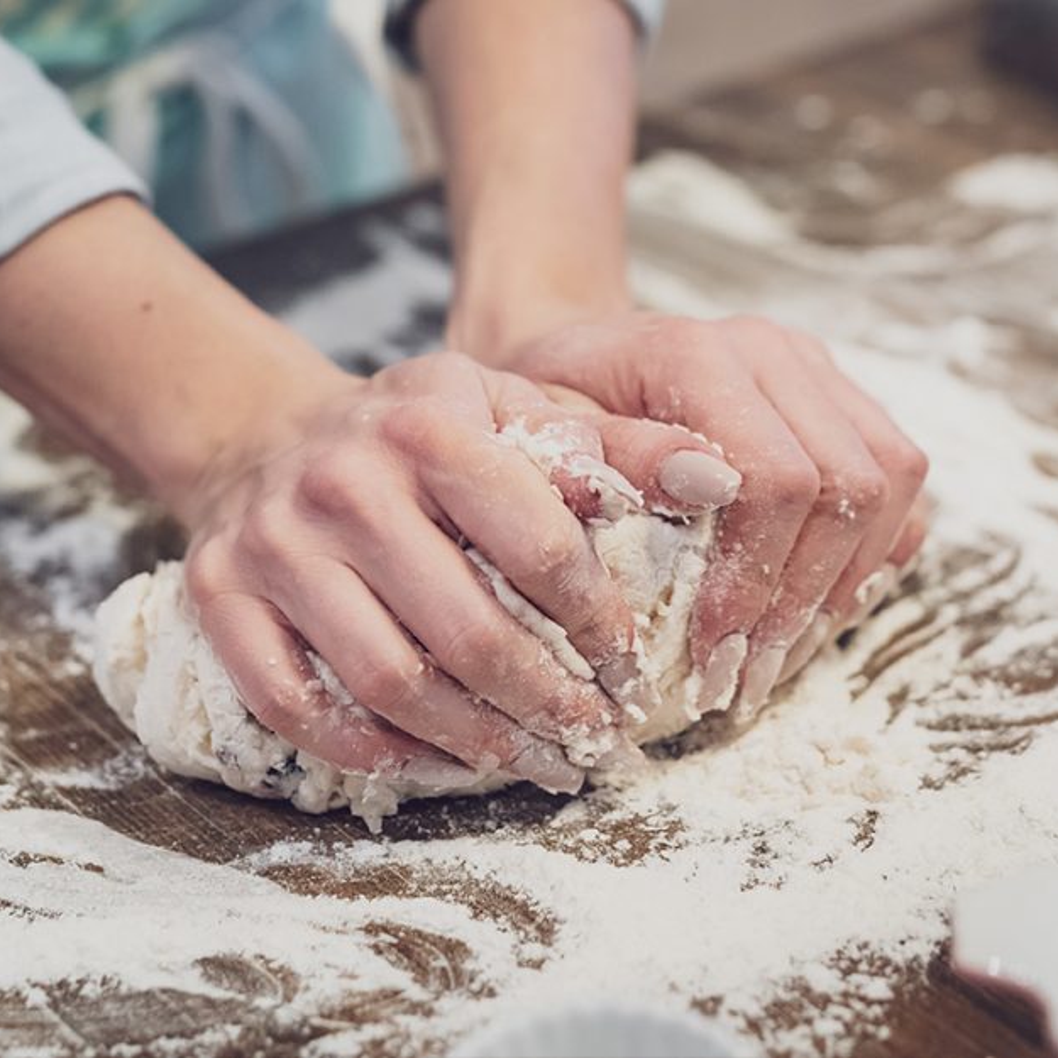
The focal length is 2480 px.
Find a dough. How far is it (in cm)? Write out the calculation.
Pixel: (273, 767)
Edges: (121, 716), (689, 605)
Apparent size = √((689 − 121)² + (716 − 605)²) = 579 px
Actual size ≈ 20.0 cm
Distance = focal length × actual size ÷ apparent size = 2480 × 20.0 ÷ 579 = 85.7 cm
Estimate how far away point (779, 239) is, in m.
1.237
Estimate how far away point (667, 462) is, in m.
0.835
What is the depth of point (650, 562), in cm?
85.0
